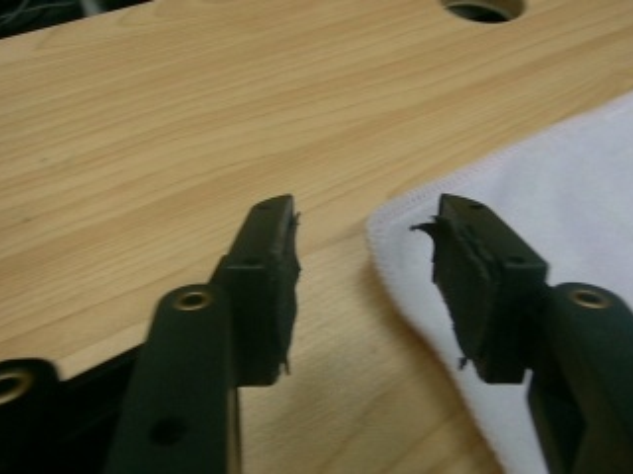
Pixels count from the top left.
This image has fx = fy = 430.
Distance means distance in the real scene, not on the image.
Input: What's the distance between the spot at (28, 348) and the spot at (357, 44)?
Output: 19.3 centimeters
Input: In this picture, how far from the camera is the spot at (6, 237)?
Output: 16.0 centimeters
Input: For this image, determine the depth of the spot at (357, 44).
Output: 22.1 centimeters
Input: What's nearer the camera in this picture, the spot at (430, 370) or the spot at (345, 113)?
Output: The spot at (430, 370)
